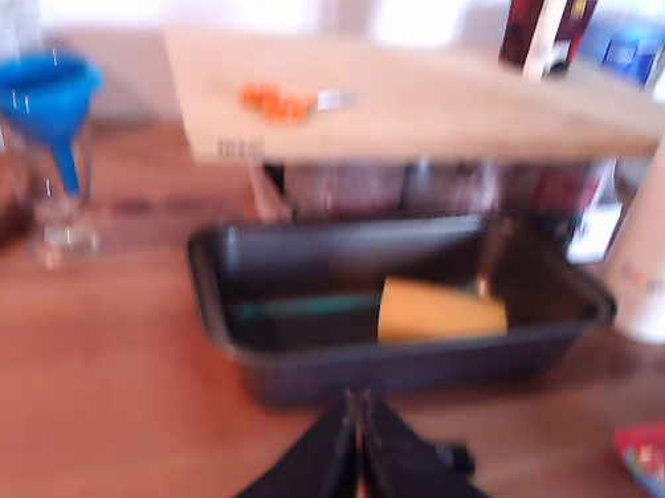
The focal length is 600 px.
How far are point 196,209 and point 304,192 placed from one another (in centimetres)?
14.3

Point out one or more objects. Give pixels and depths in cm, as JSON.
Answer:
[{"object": "sponge", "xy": [437, 314], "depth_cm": 43.0}, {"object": "pale cutting board", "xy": [461, 106], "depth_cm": 49.0}, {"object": "blue funnel", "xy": [41, 99], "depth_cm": 40.7}, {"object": "oven dish", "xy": [304, 367], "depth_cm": 32.3}]

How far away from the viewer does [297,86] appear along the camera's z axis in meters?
0.481

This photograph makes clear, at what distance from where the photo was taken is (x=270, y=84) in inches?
18.68

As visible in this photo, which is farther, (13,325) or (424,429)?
(13,325)

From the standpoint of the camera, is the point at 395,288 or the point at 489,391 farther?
the point at 395,288

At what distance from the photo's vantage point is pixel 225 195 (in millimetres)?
614

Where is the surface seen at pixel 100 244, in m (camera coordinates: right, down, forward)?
(-0.195, -0.004, 0.511)

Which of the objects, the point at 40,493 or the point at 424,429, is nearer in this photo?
the point at 40,493

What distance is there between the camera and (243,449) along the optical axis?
33.8 cm

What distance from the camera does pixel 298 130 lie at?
39.8 cm

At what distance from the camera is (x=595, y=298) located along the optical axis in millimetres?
404

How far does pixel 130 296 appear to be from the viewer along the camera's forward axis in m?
0.452

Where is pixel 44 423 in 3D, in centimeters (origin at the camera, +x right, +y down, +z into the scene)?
(-16.3, 9.9, 34.0)

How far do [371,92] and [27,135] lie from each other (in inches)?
10.08

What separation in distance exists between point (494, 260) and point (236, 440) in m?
0.267

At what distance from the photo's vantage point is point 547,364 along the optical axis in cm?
40.6

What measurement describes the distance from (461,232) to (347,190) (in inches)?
3.92
